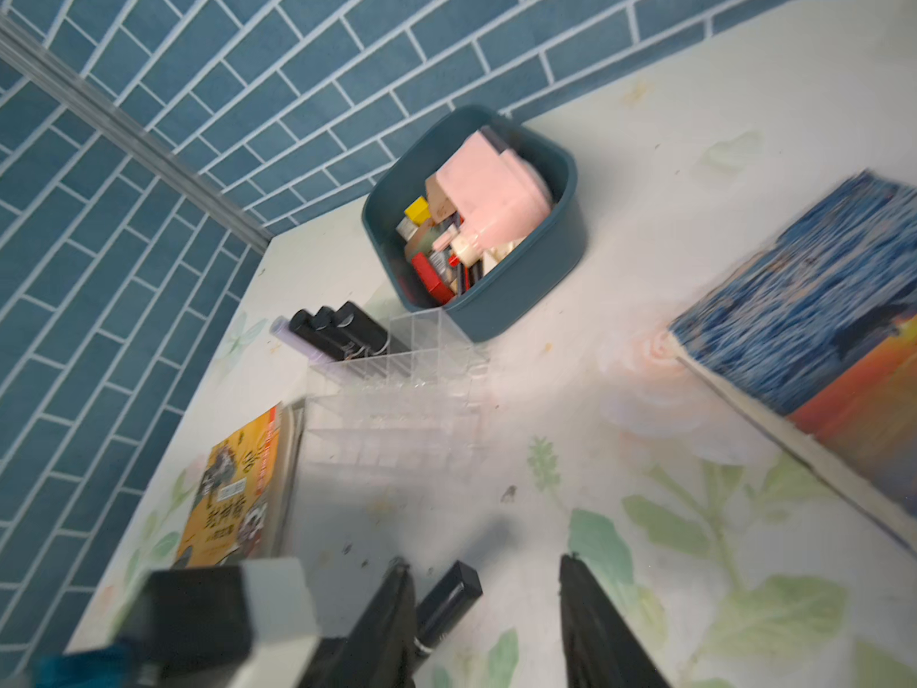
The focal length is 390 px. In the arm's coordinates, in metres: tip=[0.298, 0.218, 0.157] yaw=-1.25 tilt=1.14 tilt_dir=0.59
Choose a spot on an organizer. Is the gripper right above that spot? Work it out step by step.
Organizer: pixel (397, 409)
Spot straight below the gripper: (624, 612)
Offset right in the picture ~ -0.170 m
Offset up in the picture ~ 0.149 m
Picture right, in the arm's axes = (cos(yaw), sin(yaw)) = (cos(-1.25), sin(-1.25)) = (0.315, -0.949)
Picture up, in the arm's axes = (-sin(yaw), cos(yaw)) = (0.949, 0.315)
Move = offset right * picture right + offset up * picture up = -0.170 * (0.315, -0.949) + 0.149 * (0.949, 0.315) = (0.088, 0.208) m
New position = tip + move = (0.298, 0.218) + (0.088, 0.208) = (0.386, 0.426) m
Length of the move = sqrt(0.088**2 + 0.208**2) = 0.226 m
Lined up (within 0.02 m)? 0.226 >= 0.02, so no
